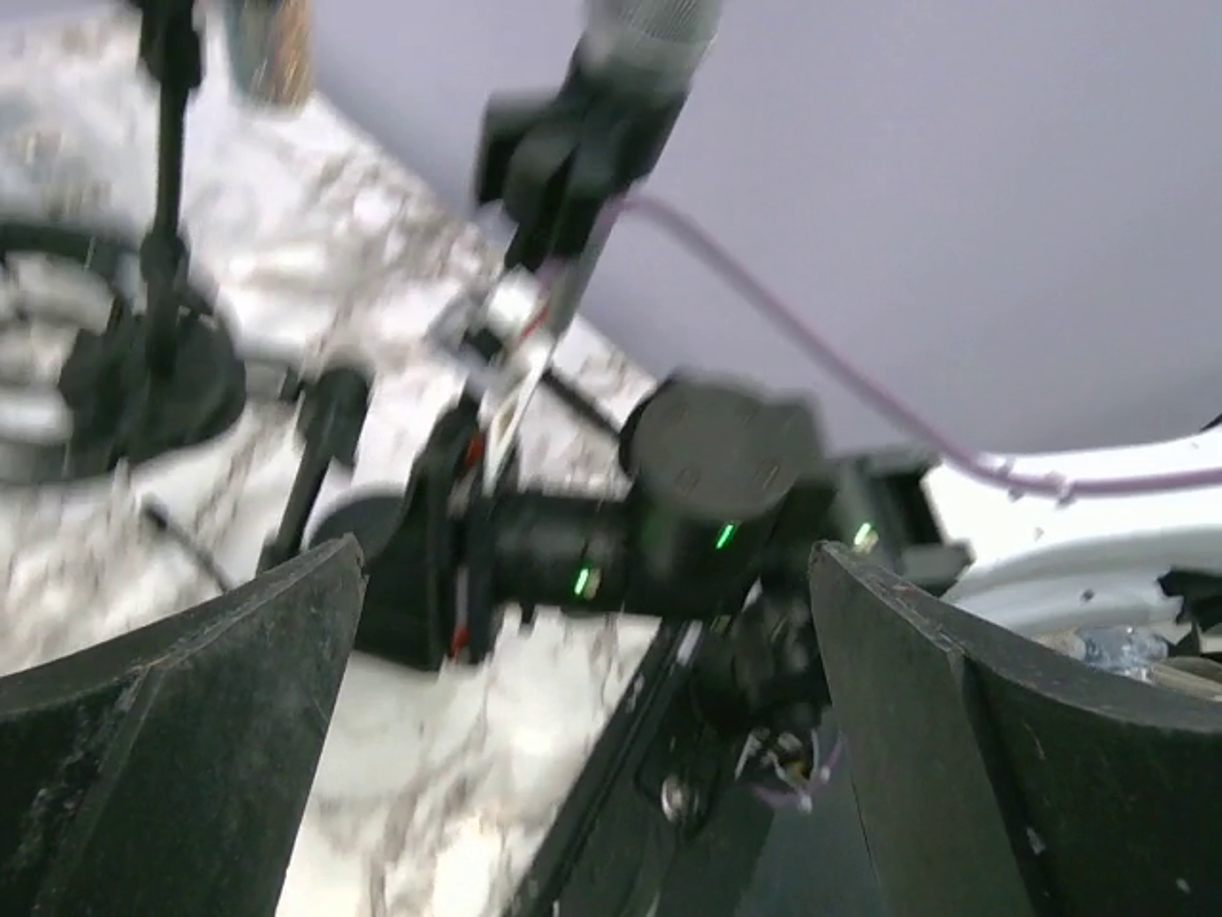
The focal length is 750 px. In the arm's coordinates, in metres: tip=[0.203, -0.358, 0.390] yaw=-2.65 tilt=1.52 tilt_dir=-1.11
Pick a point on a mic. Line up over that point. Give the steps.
Mic: at (640, 29)
Going straight down, the gripper lands at: (288, 850)
Offset right in the picture ≈ 0.007 m
Offset up in the picture ≈ 0.202 m
Picture right, in the arm's axes = (cos(yaw), sin(yaw)) = (cos(-2.65), sin(-2.65)) = (-0.882, -0.472)
Picture up, in the arm's axes = (-sin(yaw), cos(yaw)) = (0.472, -0.882)
Move = offset right × picture right + offset up × picture up = 0.007 × (-0.882, -0.472) + 0.202 × (0.472, -0.882) = (0.089, -0.181) m
Goal = tip + move = (0.203, -0.358) + (0.089, -0.181) = (0.292, -0.539) m
Distance to move = √(0.089² + (-0.181)²) = 0.202 m
Already lined up (within 0.02 m)? 0.202 ≥ 0.02, so no
